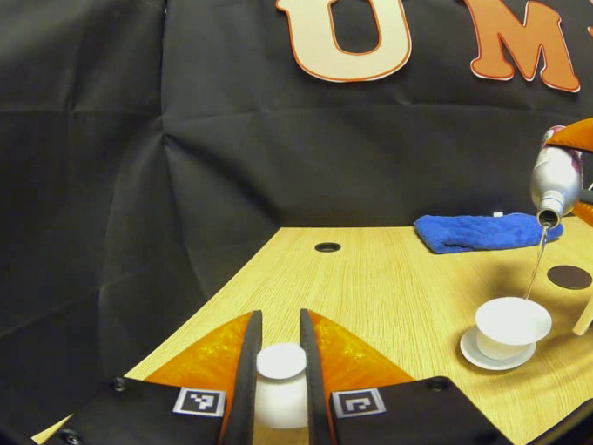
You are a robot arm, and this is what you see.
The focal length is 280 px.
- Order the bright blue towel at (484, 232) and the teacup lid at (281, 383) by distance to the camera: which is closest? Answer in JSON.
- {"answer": "teacup lid"}
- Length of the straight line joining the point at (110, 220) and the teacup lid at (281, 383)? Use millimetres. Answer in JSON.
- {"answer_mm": 493}
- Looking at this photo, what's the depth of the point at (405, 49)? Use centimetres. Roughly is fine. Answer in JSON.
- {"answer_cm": 48}
